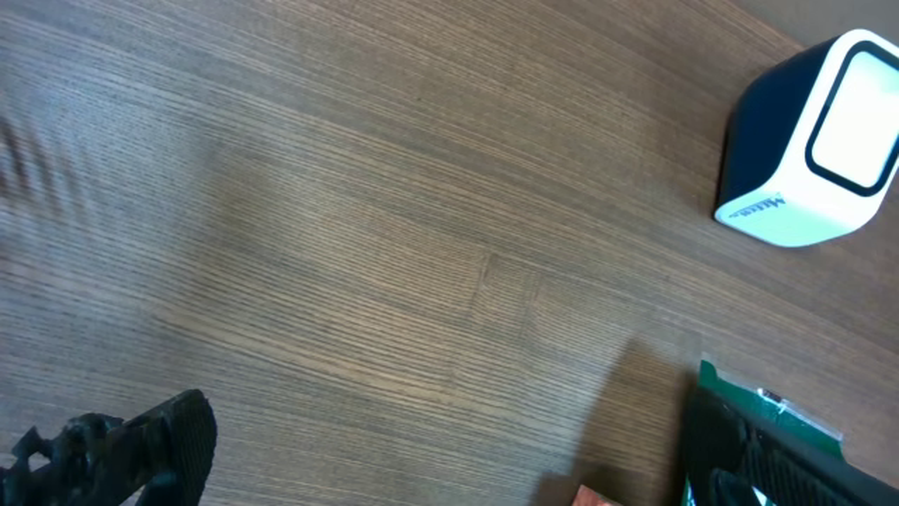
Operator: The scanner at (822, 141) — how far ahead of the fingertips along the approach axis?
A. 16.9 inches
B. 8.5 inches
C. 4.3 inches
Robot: B.
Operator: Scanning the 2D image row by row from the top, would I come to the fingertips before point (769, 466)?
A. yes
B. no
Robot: A.
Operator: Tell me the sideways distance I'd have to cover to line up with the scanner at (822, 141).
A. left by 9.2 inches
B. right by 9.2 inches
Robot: B.
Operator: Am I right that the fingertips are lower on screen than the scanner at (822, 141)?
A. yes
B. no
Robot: A.
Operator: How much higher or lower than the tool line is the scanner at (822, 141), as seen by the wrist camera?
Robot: up by 0.4 inches
